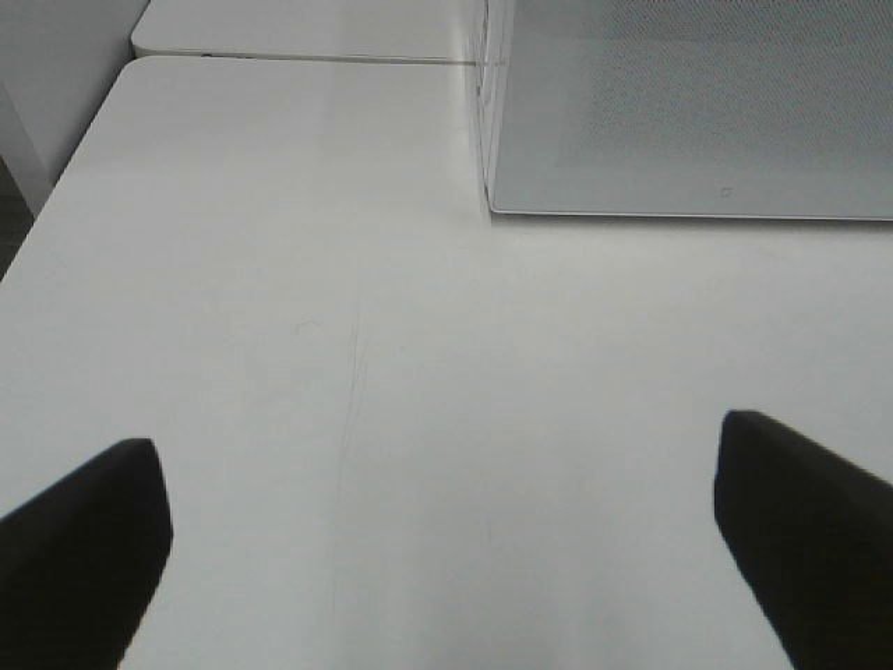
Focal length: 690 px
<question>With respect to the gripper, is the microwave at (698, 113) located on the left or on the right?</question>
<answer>Pretty sure it's right.</answer>
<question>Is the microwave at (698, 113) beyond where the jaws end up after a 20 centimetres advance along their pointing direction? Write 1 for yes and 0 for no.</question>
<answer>1</answer>
